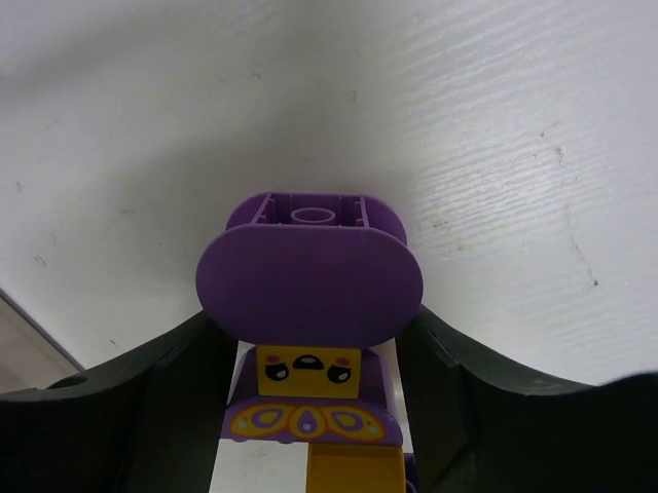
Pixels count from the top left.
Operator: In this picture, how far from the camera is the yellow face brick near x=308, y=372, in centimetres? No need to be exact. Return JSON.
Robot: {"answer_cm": 13}
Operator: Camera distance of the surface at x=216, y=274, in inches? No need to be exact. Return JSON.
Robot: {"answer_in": 4}
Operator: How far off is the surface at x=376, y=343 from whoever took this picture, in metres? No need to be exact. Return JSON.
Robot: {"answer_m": 0.11}
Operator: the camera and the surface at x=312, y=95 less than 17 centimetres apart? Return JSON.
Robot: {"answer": true}
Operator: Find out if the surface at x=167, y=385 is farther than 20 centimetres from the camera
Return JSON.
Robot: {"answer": false}
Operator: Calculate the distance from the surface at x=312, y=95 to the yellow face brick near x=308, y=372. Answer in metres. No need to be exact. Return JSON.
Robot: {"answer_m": 0.08}
